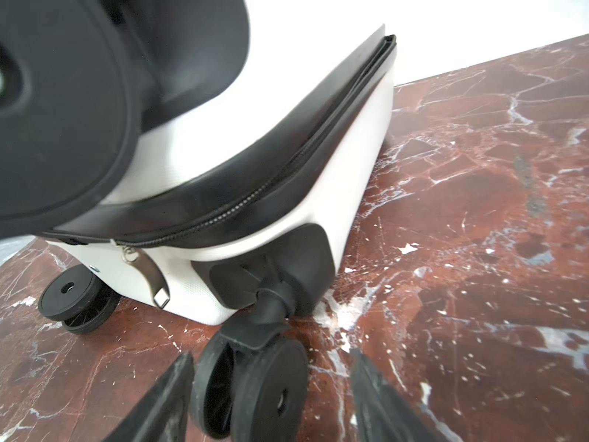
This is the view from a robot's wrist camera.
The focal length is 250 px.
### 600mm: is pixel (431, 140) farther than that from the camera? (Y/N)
N

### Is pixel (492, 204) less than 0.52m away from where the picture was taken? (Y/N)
Y

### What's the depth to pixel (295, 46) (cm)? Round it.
11cm

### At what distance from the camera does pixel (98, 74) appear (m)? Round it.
0.06m

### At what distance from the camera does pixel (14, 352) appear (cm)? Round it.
25cm

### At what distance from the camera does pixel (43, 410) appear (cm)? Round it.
19cm

